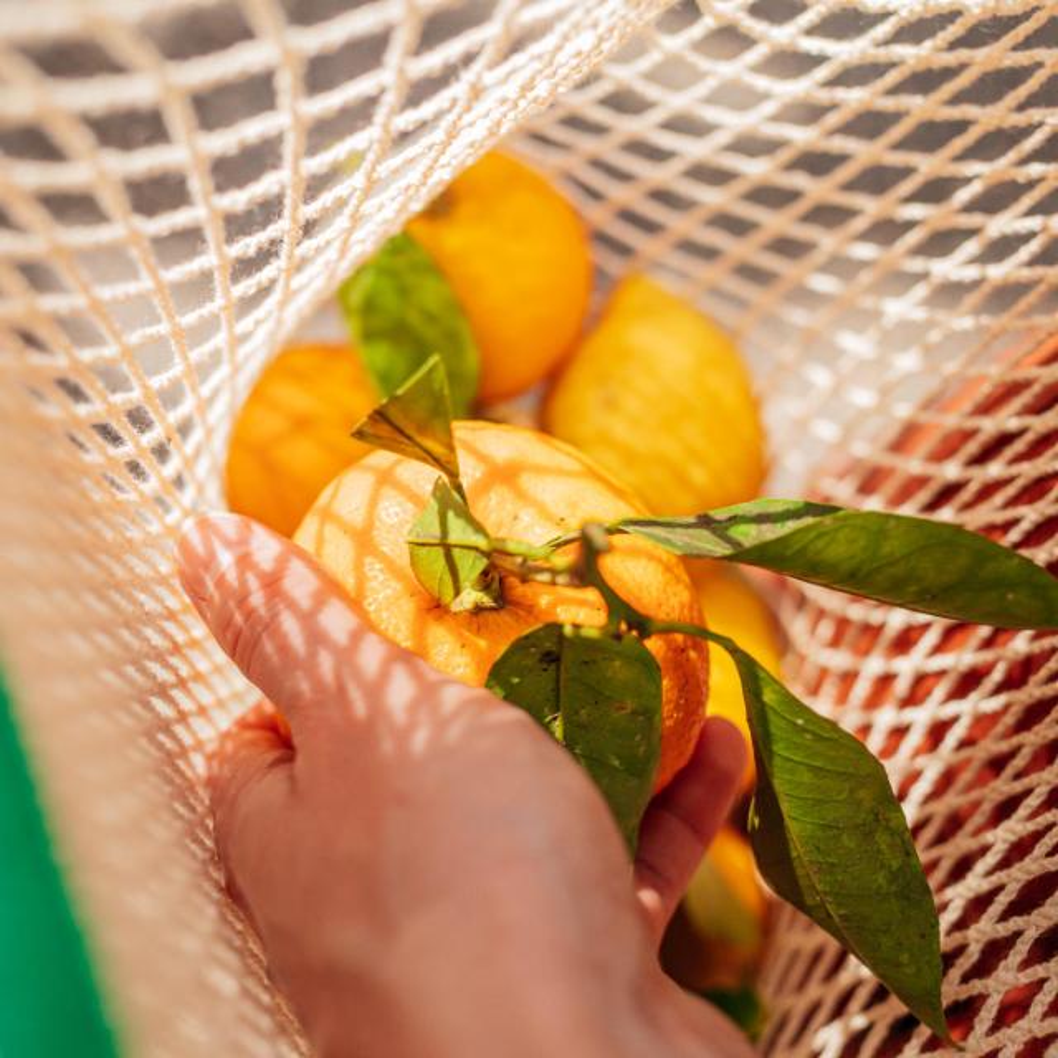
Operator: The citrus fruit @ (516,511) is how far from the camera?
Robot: around 35.4 cm
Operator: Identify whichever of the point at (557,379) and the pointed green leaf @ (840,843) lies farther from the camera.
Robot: the point at (557,379)
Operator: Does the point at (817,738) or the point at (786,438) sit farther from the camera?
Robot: the point at (786,438)
